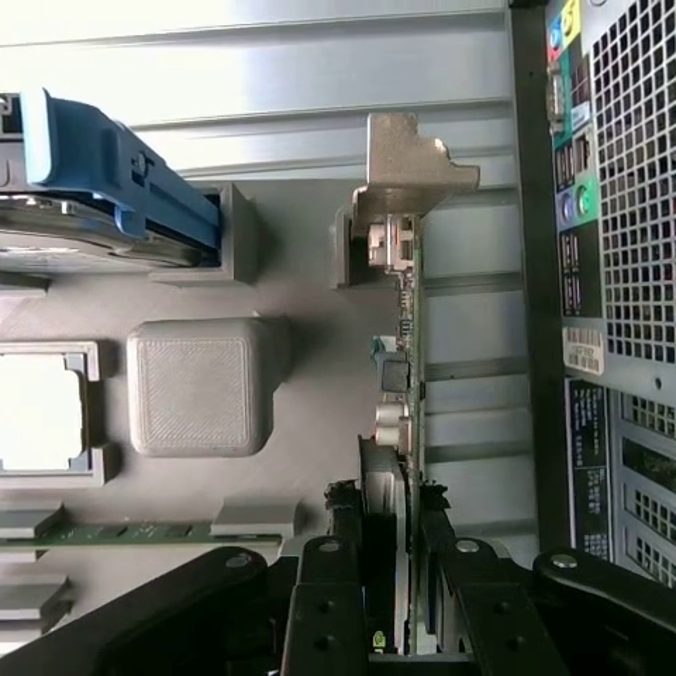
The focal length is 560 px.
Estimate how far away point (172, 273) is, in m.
0.215
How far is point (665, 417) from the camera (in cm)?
20.6
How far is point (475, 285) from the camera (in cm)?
26.0
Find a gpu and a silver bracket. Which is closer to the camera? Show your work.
Gpu: at (407, 382), depth ≈ 15.3 cm
Silver bracket: at (407, 178), depth ≈ 11.6 cm
Comparison: 11.6 < 15.3
Closer: silver bracket
